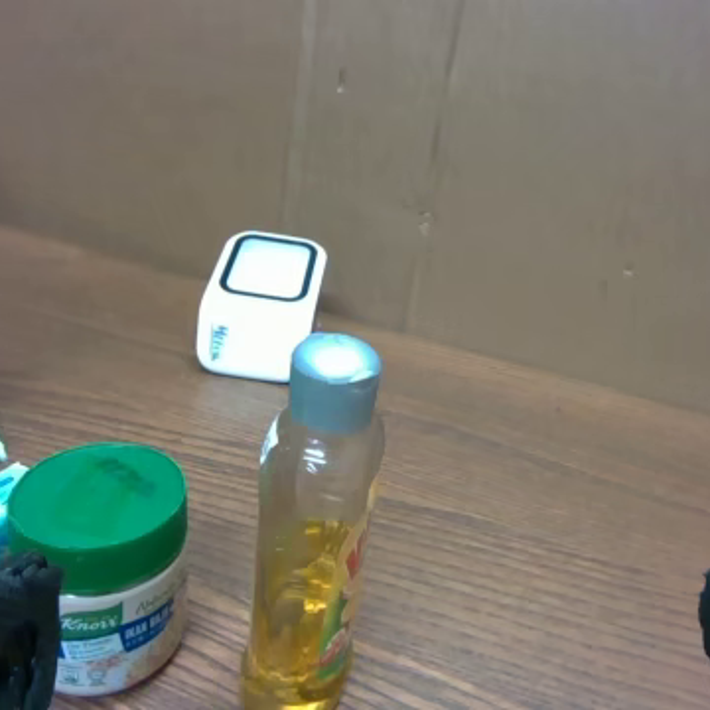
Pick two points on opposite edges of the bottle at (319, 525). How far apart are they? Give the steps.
Actual size ≈ 3.9 cm
Edge pixels: (260, 516), (365, 532)
Size in pixels = sqrt((365 - 260)^2 + (532 - 516)^2) = 106 px
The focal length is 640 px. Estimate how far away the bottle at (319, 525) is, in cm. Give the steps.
Depth = focal length * actual size / size in pixels = 640 * 3.9 / 106 = 23.5 cm
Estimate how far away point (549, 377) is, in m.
0.615
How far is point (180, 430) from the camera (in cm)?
44.1
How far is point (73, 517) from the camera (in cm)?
23.7
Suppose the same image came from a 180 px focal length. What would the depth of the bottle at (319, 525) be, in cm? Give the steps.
Depth = focal length * actual size / size in pixels = 180 * 3.9 / 106 = 6.6 cm
